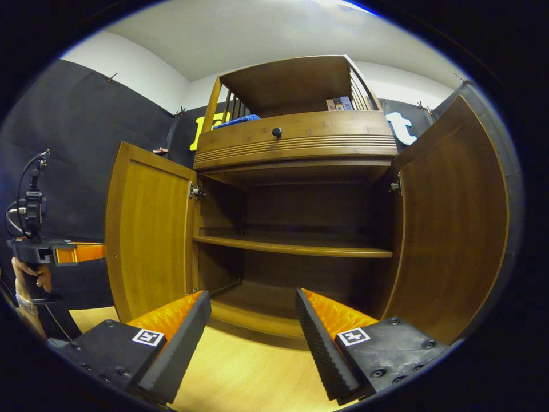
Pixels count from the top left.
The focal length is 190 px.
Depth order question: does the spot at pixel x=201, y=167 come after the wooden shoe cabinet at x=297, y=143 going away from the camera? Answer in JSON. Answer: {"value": true}
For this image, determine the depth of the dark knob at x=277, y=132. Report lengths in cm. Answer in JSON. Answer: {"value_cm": 42.2}
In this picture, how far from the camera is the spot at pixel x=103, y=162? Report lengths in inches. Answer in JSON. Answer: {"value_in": 24.0}
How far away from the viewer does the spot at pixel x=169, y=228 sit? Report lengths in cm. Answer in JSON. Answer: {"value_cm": 41.8}
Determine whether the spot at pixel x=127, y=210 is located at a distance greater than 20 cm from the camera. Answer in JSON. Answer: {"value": true}
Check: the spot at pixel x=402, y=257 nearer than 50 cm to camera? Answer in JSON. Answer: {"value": true}
